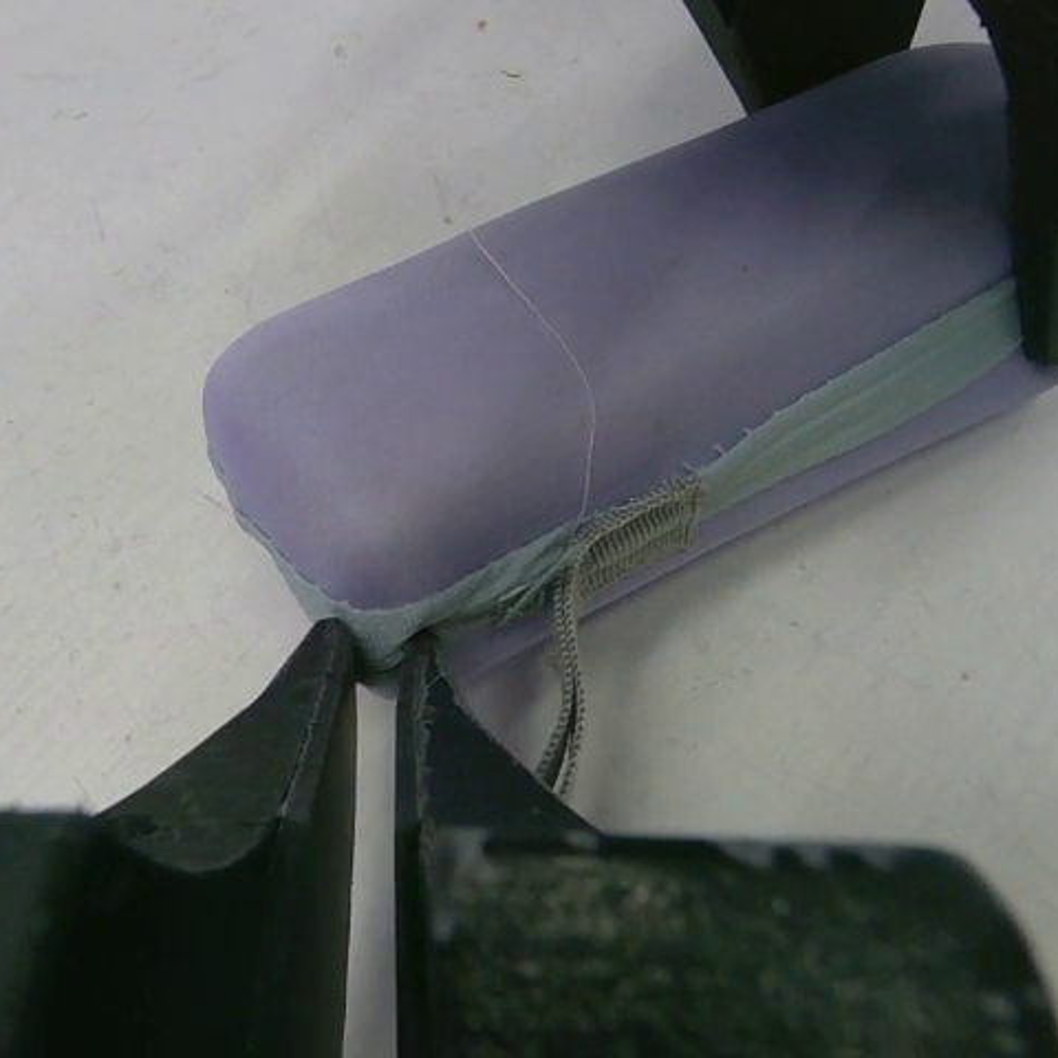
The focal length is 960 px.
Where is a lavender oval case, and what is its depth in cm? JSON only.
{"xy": [578, 395], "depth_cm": 14.1}
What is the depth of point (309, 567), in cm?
13.8
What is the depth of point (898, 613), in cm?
18.3
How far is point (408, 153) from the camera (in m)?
0.273
